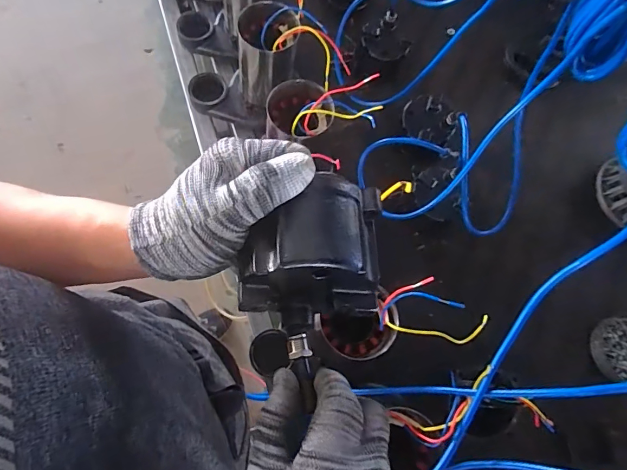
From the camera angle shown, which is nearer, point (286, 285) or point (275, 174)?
point (275, 174)

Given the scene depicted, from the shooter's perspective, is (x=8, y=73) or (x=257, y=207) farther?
(x=8, y=73)

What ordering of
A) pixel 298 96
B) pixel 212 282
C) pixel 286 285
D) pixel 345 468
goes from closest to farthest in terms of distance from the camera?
pixel 345 468
pixel 286 285
pixel 298 96
pixel 212 282

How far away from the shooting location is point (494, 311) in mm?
693

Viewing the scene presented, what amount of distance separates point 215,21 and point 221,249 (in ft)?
2.22

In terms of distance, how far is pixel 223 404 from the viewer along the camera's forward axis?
0.43m

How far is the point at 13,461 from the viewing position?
18.9 cm

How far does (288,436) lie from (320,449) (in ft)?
0.11

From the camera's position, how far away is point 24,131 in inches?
60.45

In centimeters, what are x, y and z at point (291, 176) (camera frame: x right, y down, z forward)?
(-1.3, -3.4, 24.2)

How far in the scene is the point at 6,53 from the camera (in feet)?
5.23

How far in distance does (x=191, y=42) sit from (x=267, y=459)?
724mm

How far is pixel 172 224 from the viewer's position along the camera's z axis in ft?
0.82

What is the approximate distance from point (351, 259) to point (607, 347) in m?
0.62

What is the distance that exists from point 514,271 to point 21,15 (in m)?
2.06

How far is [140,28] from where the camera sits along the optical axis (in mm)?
1709

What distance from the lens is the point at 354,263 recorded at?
246mm

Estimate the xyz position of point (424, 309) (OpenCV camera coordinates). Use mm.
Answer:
(178, 121, 688)

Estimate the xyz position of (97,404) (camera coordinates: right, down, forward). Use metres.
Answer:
(-0.133, 0.105, 0.248)

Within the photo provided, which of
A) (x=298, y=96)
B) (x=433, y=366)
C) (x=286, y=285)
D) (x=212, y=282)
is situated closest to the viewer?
(x=286, y=285)

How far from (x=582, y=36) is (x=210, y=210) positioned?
0.39 meters

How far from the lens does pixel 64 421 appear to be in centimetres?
22.7
